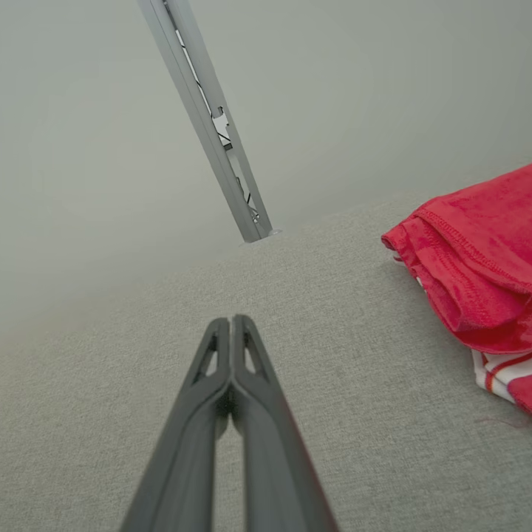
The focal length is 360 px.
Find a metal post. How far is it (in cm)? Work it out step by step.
Position in the image: (188, 76)
Opposite edges: (192, 122), (227, 107)
Size in pixels = √((227 - 192)² + (122 - 107)²) = 38 px
True size ≈ 7.0 cm
Depth = focal length · true size / size in pixels = 360 · 7.0 / 38 = 66.3 cm
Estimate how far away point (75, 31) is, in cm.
60.5
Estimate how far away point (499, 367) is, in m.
0.192
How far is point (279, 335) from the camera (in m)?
0.295
